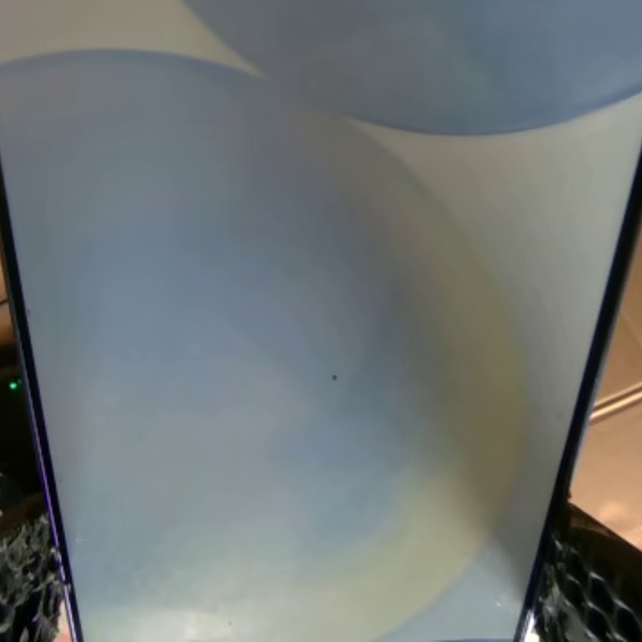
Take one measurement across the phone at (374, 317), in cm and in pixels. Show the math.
Actual span ≈ 7.8 cm
Edges: (15, 317), (614, 317)
Span in pixels = 614 − 15 = 599 px
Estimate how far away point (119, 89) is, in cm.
6.6
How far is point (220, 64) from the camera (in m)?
0.065
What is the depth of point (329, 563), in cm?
9.0
